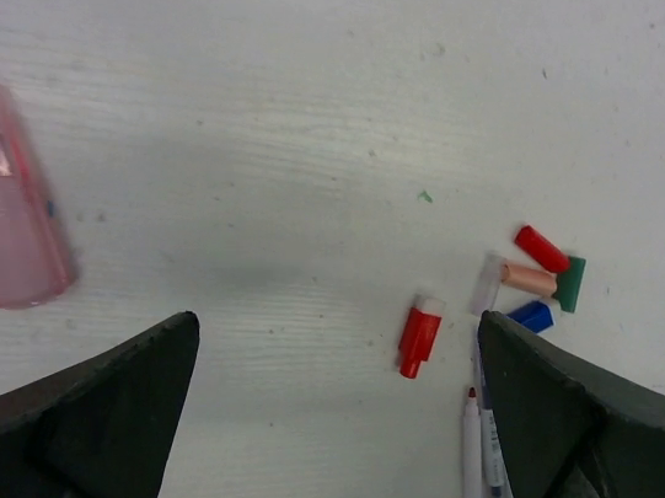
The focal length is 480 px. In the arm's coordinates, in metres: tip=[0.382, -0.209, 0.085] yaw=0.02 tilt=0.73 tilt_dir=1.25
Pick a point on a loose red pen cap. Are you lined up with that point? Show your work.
Loose red pen cap: at (419, 336)
Spot straight below the gripper: (303, 271)
Error right in the picture ≈ 0.054 m
Error up in the picture ≈ -0.033 m
Picture right, in the arm's axes = (cos(yaw), sin(yaw)) = (cos(0.02), sin(0.02)) = (1.000, 0.020)
Picture up, in the arm's axes = (-sin(yaw), cos(yaw)) = (-0.020, 1.000)
Move = error right × picture right + error up × picture up = 0.054 × (1.000, 0.020) + (-0.033) × (-0.020, 1.000) = (0.055, -0.032) m
Target = tip + move = (0.382, -0.209) + (0.055, -0.032) = (0.437, -0.241) m
Distance to move = √(0.055² + (-0.032)²) = 0.064 m
Lined up (within 0.02 m)? 0.064 ≥ 0.02, so no
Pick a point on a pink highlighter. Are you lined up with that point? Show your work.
Pink highlighter: at (14, 228)
Spot straight below the gripper: (303, 271)
Error right in the picture ≈ -0.112 m
Error up in the picture ≈ 0.024 m
Picture right, in the arm's axes = (cos(yaw), sin(yaw)) = (cos(0.02), sin(0.02)) = (1.000, 0.020)
Picture up, in the arm's axes = (-sin(yaw), cos(yaw)) = (-0.020, 1.000)
Move = error right × picture right + error up × picture up = -0.112 × (1.000, 0.020) + 0.024 × (-0.020, 1.000) = (-0.112, 0.022) m
Target = tip + move = (0.382, -0.209) + (-0.112, 0.022) = (0.270, -0.187) m
Distance to move = √((-0.112)² + 0.022²) = 0.114 m
Lined up (within 0.02 m)? 0.114 ≥ 0.02, so no
